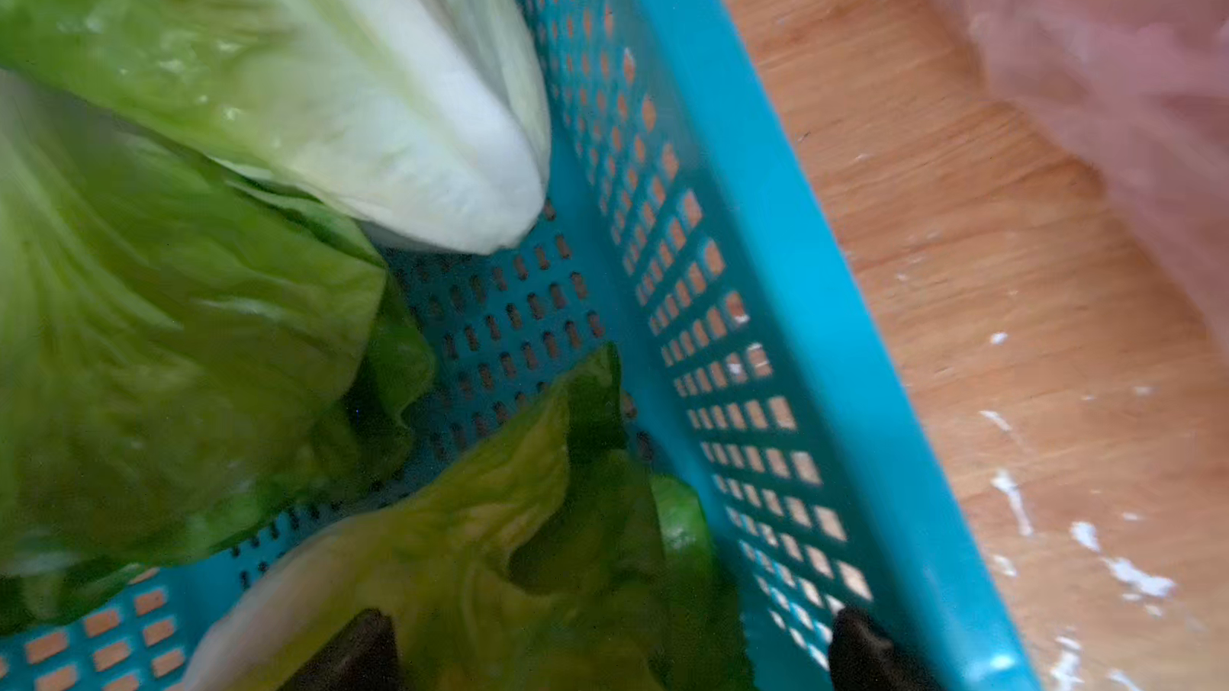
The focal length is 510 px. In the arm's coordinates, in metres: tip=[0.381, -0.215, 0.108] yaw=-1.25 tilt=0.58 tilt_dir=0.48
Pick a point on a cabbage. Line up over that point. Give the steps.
Cabbage: at (256, 25)
Spot straight below the gripper: (634, 520)
Error right in the picture ≈ -0.066 m
Error up in the picture ≈ 0.108 m
Picture right, in the arm's axes = (cos(yaw), sin(yaw)) = (cos(-1.25), sin(-1.25)) = (0.315, -0.949)
Picture up, in the arm's axes = (-sin(yaw), cos(yaw)) = (0.949, 0.315)
Move = error right × picture right + error up × picture up = -0.066 × (0.315, -0.949) + 0.108 × (0.949, 0.315) = (0.082, 0.097) m
Target = tip + move = (0.381, -0.215) + (0.082, 0.097) = (0.463, -0.118) m
Distance to move = √(0.082² + 0.097²) = 0.127 m
Already lined up (within 0.02 m)? 0.127 ≥ 0.02, so no
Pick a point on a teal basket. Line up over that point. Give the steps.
Teal basket: at (678, 254)
Spot straight below the gripper: (634, 520)
Error right in the picture ≈ 0.016 m
Error up in the picture ≈ 0.073 m
Picture right, in the arm's axes = (cos(yaw), sin(yaw)) = (cos(-1.25), sin(-1.25)) = (0.315, -0.949)
Picture up, in the arm's axes = (-sin(yaw), cos(yaw)) = (0.949, 0.315)
Move = error right × picture right + error up × picture up = 0.016 × (0.315, -0.949) + 0.073 × (0.949, 0.315) = (0.074, 0.008) m
Target = tip + move = (0.381, -0.215) + (0.074, 0.008) = (0.455, -0.207) m
Distance to move = √(0.074² + 0.008²) = 0.074 m
Already lined up (within 0.02 m)? 0.074 ≥ 0.02, so no
